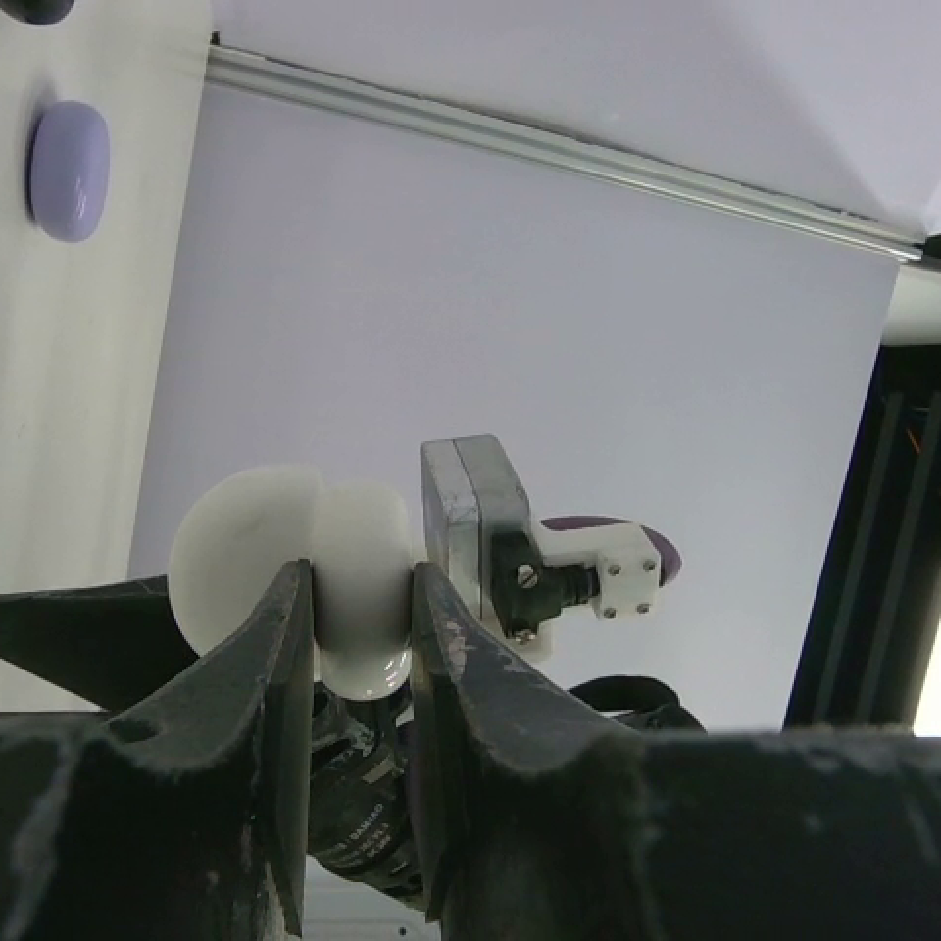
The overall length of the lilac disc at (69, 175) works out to 0.047 m.
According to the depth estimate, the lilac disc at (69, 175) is 0.263 m from the camera.
